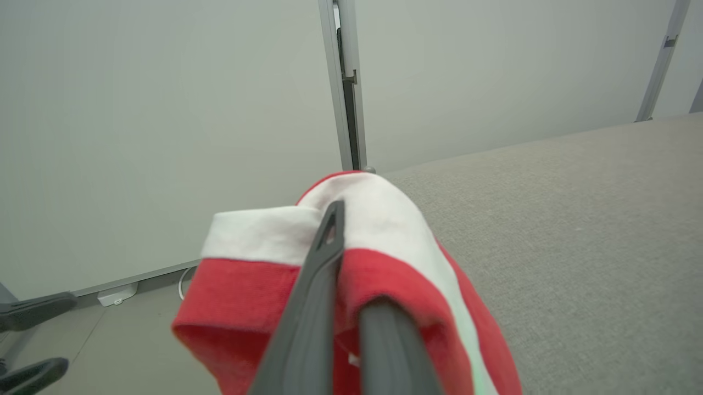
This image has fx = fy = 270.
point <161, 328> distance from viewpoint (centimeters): 66.1
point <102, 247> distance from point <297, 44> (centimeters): 70.1
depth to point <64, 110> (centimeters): 51.5
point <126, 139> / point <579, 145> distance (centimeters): 88.6
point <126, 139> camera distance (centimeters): 57.1
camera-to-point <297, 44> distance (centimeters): 58.0
